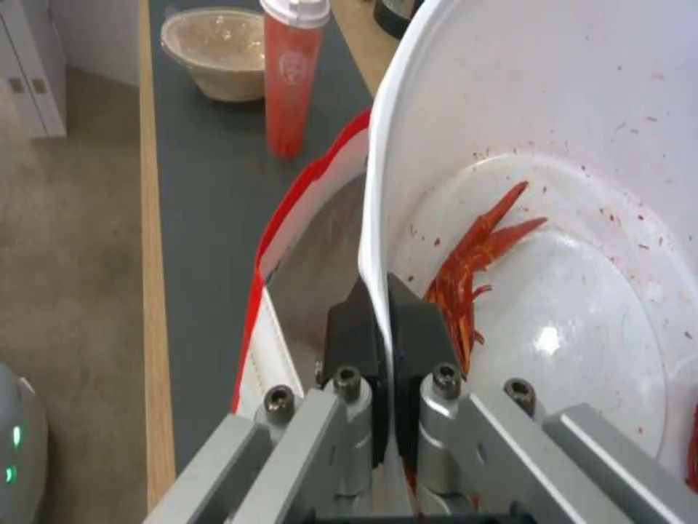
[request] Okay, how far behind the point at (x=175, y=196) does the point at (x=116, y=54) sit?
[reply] ~1136 millimeters
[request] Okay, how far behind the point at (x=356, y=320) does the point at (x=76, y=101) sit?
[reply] ~1414 millimeters
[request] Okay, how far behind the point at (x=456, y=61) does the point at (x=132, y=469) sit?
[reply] ~815 millimeters
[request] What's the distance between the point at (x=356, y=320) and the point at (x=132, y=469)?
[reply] ~1129 millimeters
